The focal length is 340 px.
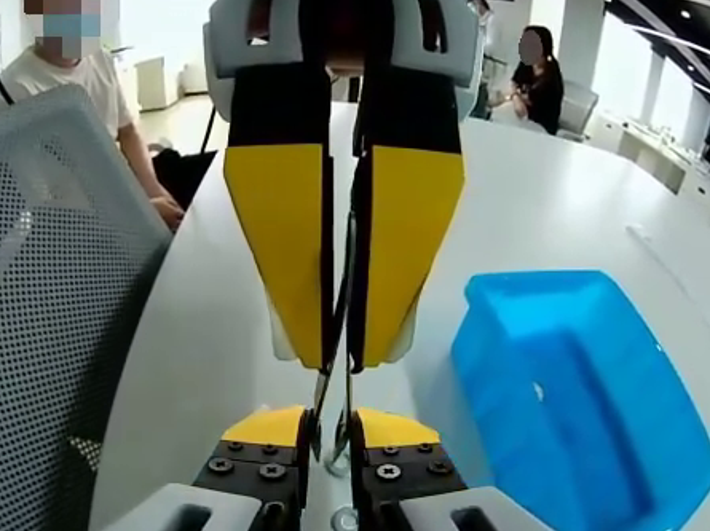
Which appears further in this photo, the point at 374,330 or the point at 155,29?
the point at 155,29

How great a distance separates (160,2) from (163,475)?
4.739 meters

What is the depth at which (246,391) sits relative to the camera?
0.158 meters

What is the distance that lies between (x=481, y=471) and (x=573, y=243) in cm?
28.2

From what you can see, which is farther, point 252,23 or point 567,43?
point 567,43

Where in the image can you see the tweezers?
(343, 265)

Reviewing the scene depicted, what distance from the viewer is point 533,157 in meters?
0.543

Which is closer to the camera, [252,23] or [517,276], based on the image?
[252,23]

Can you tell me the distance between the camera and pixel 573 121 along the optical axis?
5.866ft

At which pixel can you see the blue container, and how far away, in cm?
(584, 428), 14.8 cm

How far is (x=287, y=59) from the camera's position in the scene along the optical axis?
65 mm

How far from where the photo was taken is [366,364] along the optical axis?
6.8cm

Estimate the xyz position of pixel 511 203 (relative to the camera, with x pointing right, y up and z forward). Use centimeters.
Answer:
(18.6, 7.3, 36.7)

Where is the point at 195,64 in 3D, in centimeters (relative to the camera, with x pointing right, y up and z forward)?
(-198.1, 254.0, 336.2)

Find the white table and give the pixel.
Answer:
(211, 346)

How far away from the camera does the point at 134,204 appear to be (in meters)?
0.219

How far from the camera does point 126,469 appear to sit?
0.109 meters

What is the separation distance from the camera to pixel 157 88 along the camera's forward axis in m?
2.972

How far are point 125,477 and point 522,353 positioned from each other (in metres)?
0.231

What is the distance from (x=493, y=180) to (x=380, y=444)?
1.331 ft
